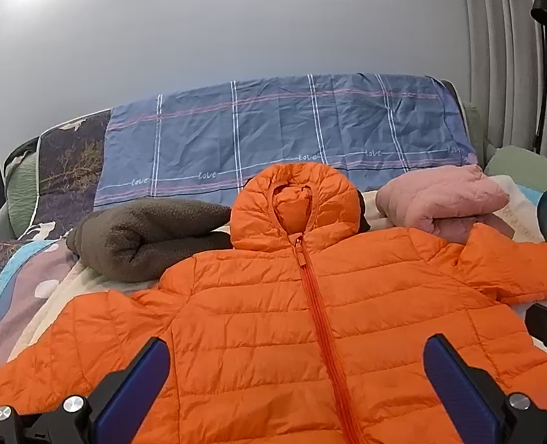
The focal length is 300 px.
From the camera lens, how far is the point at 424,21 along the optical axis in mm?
1180

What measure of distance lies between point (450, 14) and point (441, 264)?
63.45 inches

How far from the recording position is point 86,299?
1.110ft

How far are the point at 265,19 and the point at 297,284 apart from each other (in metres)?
1.249

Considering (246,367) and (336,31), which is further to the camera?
(336,31)

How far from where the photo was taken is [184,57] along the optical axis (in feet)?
3.844

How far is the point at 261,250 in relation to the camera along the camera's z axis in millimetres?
473

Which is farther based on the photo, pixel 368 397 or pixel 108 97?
pixel 108 97

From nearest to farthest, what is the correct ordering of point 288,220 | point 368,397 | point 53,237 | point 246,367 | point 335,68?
point 368,397 → point 246,367 → point 288,220 → point 53,237 → point 335,68

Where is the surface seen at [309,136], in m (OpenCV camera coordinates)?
(0.131, -0.323, 1.114)

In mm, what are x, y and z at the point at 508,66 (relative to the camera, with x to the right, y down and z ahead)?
(1097, -801, 1008)

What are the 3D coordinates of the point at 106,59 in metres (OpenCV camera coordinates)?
(-0.796, -0.785, 1.141)

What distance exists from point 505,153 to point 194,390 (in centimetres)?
143.5

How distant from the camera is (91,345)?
27.8cm

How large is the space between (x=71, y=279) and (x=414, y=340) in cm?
67.2

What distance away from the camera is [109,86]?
117.8 centimetres

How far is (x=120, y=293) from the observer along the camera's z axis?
1.183ft

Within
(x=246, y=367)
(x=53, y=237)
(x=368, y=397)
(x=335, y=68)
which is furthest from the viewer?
(x=335, y=68)

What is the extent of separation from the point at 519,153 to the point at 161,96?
1525 mm

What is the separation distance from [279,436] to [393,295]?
22.0 centimetres

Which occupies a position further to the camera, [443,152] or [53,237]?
[443,152]

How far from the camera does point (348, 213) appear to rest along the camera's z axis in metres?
0.504

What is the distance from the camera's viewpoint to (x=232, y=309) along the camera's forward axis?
345 millimetres
